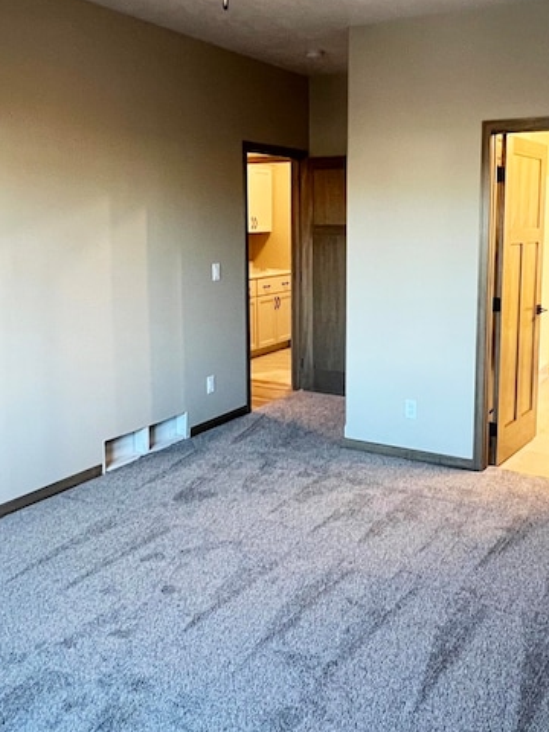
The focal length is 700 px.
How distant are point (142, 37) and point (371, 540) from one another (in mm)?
3306

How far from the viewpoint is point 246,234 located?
17.7ft

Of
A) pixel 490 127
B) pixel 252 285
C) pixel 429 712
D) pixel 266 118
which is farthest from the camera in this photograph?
pixel 252 285

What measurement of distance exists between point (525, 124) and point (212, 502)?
110 inches

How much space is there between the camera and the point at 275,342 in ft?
27.1

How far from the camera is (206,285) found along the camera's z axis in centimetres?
514

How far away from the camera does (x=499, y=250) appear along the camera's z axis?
4.09 meters

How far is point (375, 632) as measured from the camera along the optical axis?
2.76m

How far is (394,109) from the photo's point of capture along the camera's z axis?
416cm

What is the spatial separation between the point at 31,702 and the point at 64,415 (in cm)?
193

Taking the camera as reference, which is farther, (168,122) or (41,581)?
(168,122)

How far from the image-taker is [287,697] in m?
2.44

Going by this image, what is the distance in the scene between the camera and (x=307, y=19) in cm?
406

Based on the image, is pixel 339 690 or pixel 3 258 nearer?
pixel 339 690

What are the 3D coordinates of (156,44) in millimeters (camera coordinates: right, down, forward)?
(-766, -2089, 4402)

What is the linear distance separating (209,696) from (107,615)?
0.67 metres

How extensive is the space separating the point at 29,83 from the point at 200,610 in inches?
109

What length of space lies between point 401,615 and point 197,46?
388 cm

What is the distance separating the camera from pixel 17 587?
3.20 m

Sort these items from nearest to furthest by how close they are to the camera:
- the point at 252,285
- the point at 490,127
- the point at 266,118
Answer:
the point at 490,127
the point at 266,118
the point at 252,285

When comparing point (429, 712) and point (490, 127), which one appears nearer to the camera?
point (429, 712)

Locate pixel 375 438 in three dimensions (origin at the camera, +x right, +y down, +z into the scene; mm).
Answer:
(691, 475, 4715)

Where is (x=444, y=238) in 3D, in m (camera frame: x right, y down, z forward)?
(1.05, -0.79, 4.15)
